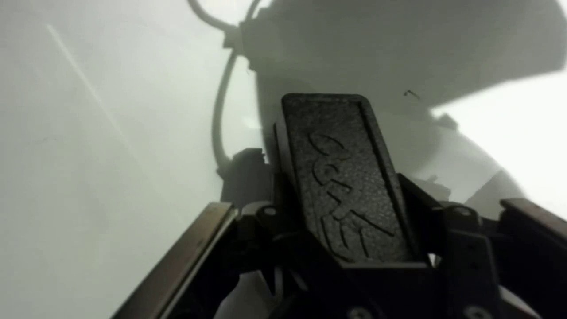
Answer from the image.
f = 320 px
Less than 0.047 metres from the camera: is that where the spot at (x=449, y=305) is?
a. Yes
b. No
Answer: b
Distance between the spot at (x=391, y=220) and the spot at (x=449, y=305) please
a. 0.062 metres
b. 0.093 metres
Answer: a
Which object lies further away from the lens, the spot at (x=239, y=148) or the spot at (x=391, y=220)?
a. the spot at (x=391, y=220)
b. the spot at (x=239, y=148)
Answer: b
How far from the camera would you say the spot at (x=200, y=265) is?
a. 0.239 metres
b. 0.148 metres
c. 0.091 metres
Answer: c
